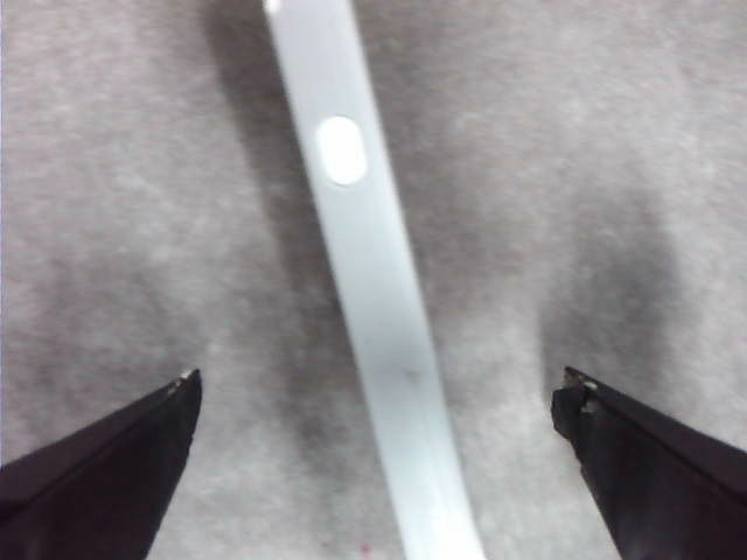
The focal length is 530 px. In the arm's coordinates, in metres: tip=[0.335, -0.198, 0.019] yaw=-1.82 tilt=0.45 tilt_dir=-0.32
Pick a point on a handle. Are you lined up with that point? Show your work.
Handle: at (371, 268)
Spot straight below the gripper: (382, 387)
Gap right in the picture ≈ -0.002 m
Gap up in the picture ≈ 0.029 m
Picture right, in the arm's axes = (cos(yaw), sin(yaw)) = (cos(-1.82), sin(-1.82)) = (-0.247, -0.969)
Picture up, in the arm's axes = (-sin(yaw), cos(yaw)) = (0.969, -0.247)
Move = gap right × picture right + gap up × picture up = -0.002 × (-0.247, -0.969) + 0.029 × (0.969, -0.247) = (0.029, -0.005) m
Target = tip + move = (0.335, -0.198) + (0.029, -0.005) = (0.364, -0.203) m
Length of the move = √(0.029² + (-0.005)²) = 0.029 m
Lined up (within 0.02 m)? 0.029 ≥ 0.02, so no
